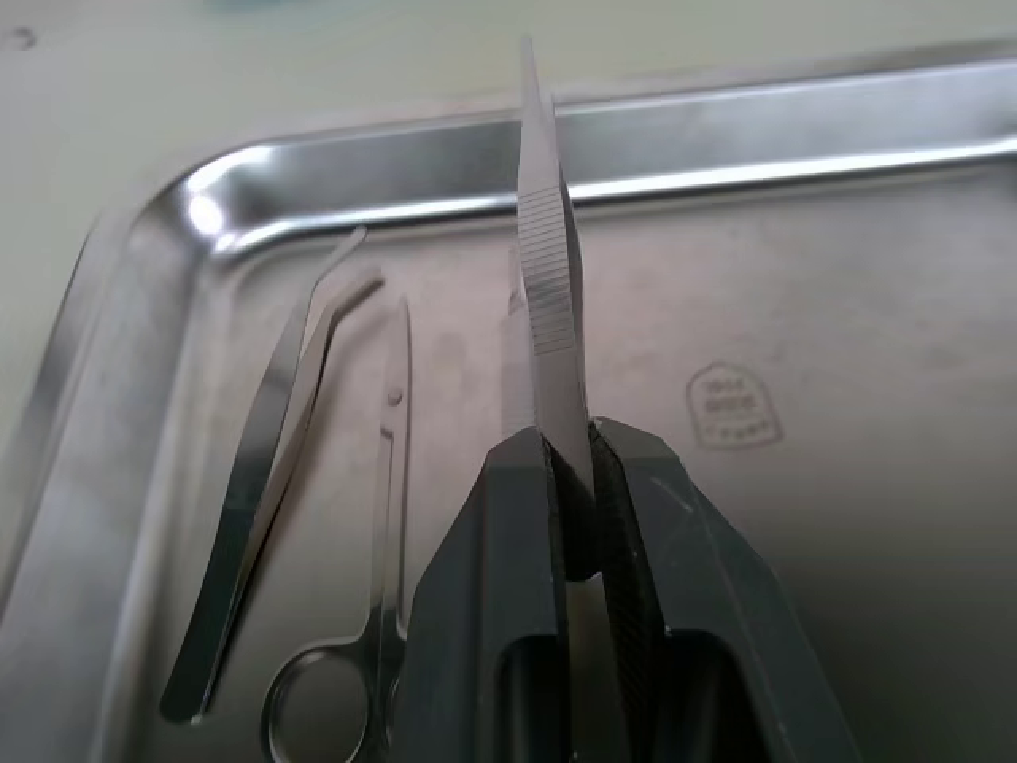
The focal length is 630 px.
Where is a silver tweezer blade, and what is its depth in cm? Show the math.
Position in the image: (283, 401)
Endpoints: (163, 714), (363, 231)
Size in pixels = √((363 - 163)² + (714 - 231)²) = 523 px
Physical size ≈ 12.4 cm
Depth = focal length · physical size / size in pixels = 630 · 12.4 / 523 = 14.9 cm
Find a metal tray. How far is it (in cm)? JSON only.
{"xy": [800, 234], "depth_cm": 16.9}
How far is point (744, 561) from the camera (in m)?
0.065
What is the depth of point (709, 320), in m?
0.154
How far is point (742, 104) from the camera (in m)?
0.165
